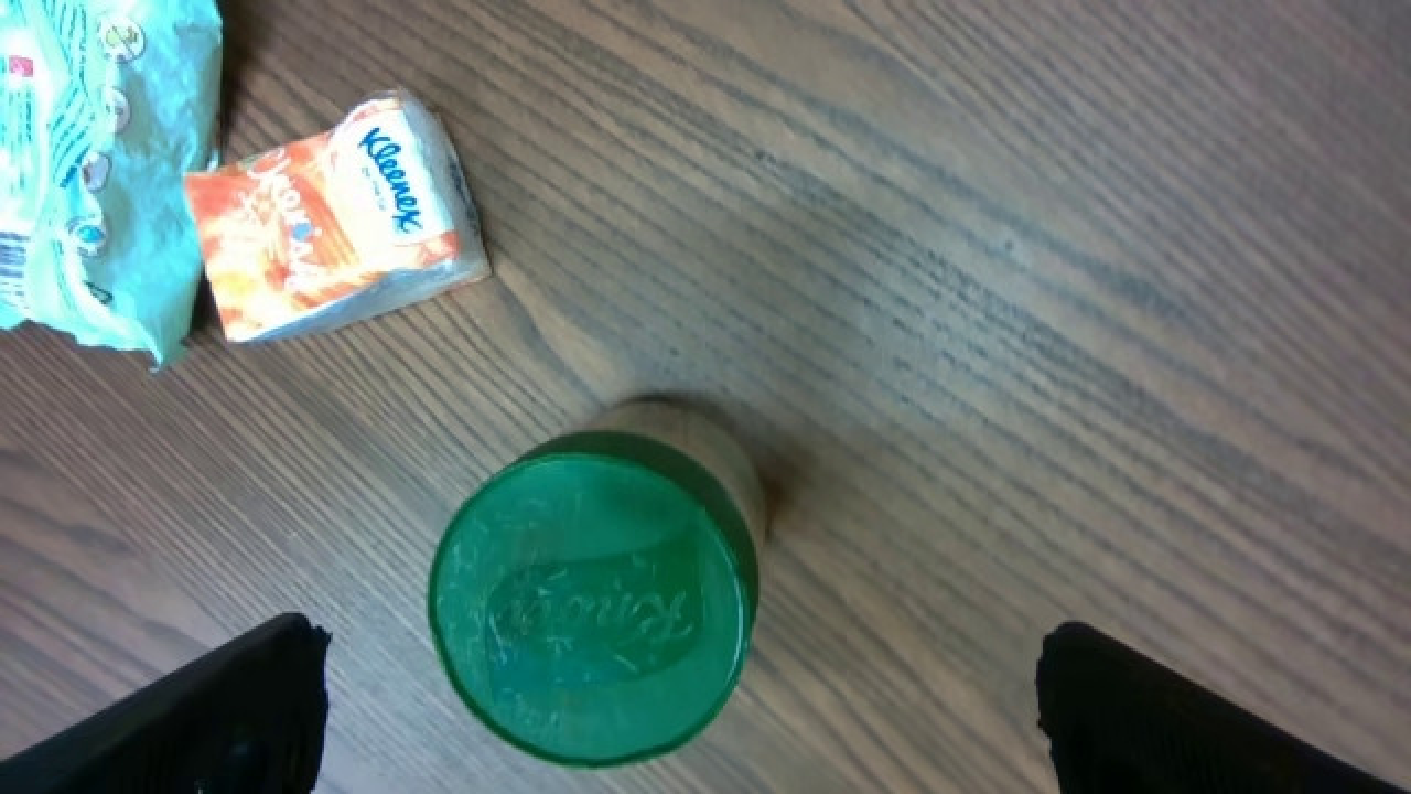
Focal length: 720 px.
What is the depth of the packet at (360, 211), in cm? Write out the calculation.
Actual size ≈ 7.7 cm
Edge pixels: (206, 264), (462, 176)
Apparent size = √((462 - 206)² + (264 - 176)²) = 271 px
Depth = focal length · actual size / apparent size = 720 · 7.7 / 271 = 20.5 cm
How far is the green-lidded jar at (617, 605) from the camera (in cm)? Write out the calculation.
Actual size ≈ 6.2 cm
Edge pixels: (538, 447), (685, 741)
Apparent size = √((685 - 538)² + (741 - 447)²) = 329 px
Depth = focal length · actual size / apparent size = 720 · 6.2 / 329 = 13.6 cm
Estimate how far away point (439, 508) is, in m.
0.23
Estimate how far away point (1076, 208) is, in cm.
20.1
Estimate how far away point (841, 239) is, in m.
0.21
